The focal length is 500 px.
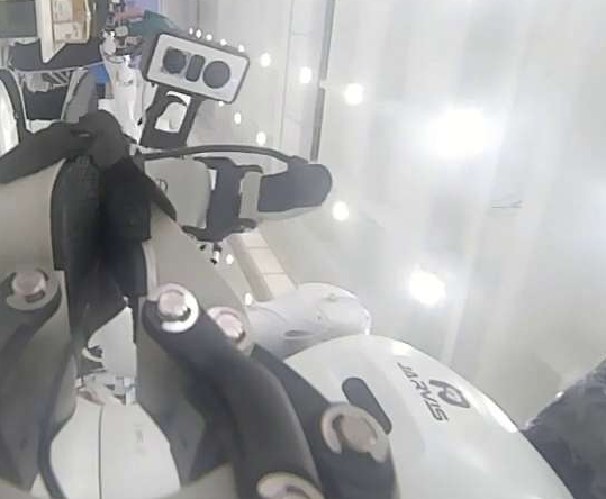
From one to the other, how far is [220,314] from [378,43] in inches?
228.00

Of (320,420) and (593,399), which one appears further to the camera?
(593,399)

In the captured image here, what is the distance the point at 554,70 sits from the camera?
4269 millimetres

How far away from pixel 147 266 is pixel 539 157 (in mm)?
4679

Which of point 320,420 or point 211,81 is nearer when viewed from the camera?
point 320,420

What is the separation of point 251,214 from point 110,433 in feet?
1.225

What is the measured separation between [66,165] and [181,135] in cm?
23.3

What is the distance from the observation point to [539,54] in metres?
4.322

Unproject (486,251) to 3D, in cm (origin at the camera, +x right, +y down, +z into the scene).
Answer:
(132.5, -4.1, 488.3)

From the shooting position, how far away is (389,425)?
545 millimetres

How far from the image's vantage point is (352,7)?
18.566 ft

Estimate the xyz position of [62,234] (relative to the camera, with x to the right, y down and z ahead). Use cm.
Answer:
(-5.1, -0.2, 10.0)

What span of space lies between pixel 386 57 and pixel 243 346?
5.680 meters

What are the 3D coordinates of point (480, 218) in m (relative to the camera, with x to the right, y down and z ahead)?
(1.304, -0.303, 4.884)

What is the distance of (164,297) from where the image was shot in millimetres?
92

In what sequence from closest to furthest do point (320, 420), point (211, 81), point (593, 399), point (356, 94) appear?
point (320, 420), point (211, 81), point (593, 399), point (356, 94)

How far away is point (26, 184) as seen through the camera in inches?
4.10

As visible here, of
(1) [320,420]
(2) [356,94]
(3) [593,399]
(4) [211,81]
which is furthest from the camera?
(2) [356,94]

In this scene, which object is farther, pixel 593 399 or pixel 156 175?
pixel 593 399

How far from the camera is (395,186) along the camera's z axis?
18.143 feet

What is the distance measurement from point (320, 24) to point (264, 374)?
6.640 meters

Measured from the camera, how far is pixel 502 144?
182.90 inches

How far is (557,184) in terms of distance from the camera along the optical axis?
4.385 metres
